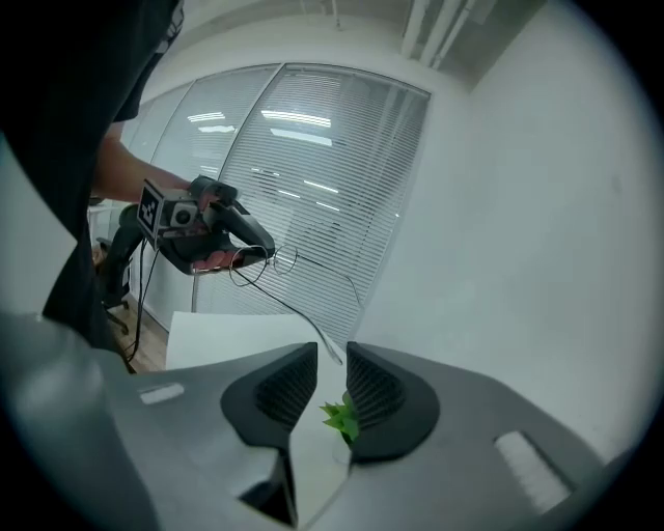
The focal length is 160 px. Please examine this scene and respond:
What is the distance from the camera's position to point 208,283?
2.807 feet

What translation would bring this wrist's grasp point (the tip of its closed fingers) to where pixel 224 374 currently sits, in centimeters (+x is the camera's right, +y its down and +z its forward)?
(-4.1, -0.4, -5.3)

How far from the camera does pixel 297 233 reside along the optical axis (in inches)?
30.99

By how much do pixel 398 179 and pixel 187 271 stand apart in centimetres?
89.8

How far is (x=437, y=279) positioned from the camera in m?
0.555

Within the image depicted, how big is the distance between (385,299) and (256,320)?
1.879 ft

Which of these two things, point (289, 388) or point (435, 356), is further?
point (435, 356)

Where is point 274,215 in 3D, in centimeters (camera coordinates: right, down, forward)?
(-30.8, -26.3, 77.8)

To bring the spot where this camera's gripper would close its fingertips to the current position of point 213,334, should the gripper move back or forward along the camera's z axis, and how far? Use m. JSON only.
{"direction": "forward", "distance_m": 0.261}

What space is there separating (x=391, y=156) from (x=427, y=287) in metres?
0.691

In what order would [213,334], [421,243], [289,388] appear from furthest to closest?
[421,243] → [213,334] → [289,388]

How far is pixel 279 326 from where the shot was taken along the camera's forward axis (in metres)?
0.565

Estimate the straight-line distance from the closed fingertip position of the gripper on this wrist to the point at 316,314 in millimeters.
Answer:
765

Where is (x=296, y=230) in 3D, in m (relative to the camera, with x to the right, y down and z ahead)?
(-0.189, -0.177, 0.786)

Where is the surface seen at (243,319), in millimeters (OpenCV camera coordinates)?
(-317, 195, 496)

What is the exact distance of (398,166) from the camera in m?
0.717

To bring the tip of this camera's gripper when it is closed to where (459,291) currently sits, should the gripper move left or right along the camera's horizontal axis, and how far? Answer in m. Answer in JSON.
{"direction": "right", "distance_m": 0.457}

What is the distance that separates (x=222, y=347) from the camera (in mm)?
348

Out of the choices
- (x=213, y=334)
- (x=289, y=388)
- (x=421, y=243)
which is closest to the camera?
(x=289, y=388)

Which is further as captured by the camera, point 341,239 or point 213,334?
point 341,239

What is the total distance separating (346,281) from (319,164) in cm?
63.0

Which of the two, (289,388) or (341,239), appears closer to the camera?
(289,388)

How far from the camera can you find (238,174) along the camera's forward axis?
75.1cm

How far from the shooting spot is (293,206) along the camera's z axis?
76.9 centimetres

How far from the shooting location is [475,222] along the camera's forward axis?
449mm

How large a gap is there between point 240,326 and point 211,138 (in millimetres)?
1197

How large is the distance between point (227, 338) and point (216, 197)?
0.421 m
